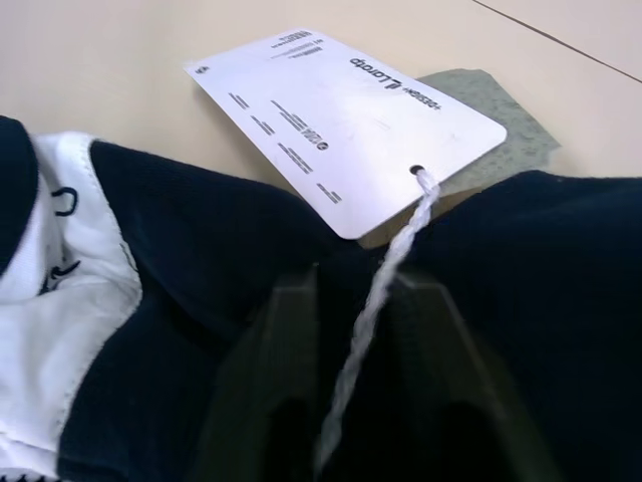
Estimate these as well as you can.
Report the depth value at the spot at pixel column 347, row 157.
about 0.114 meters
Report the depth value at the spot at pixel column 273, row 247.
about 0.097 meters
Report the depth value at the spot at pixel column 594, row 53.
about 0.162 meters
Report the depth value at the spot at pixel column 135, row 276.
about 0.099 meters
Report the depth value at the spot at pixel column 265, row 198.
about 0.103 meters
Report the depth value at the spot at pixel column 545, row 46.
about 0.168 meters
